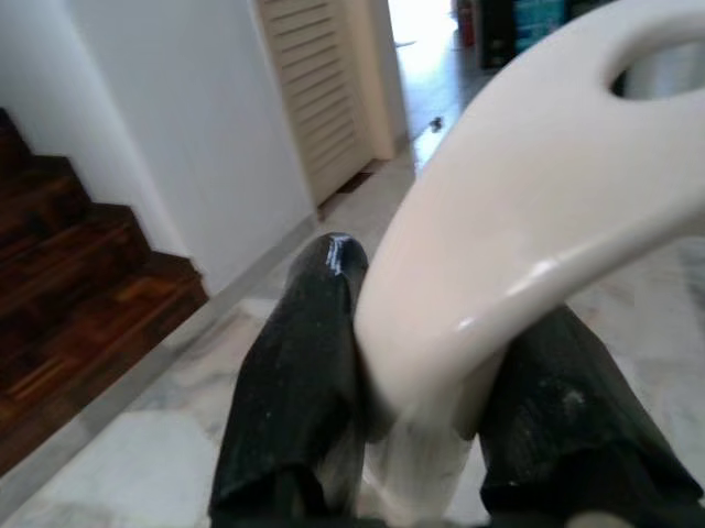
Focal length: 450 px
In three-dimensional space, how far apart are point [670, 386] and point [405, 487]? Answer: Best guess: 104.2 cm.
Depth of point [405, 487] from the viewer? Answer: Its depth is about 8.4 cm.
Calculate the distance from point [427, 499] to point [671, 371]. Answer: Around 105.2 cm.
Which is further into the scene, point [399, 502] or point [671, 371]? Answer: Point [671, 371] sits farther back.
How far is point [368, 336] from me, looking through this camera? Answer: The depth is 6.4 cm.
Where along the depth axis is point [427, 499], counting from the camera? Answer: I'd say 9.1 cm.
Checking: how far is point [670, 386] from my camera right now? Answer: Somewhere near 88.9 cm.
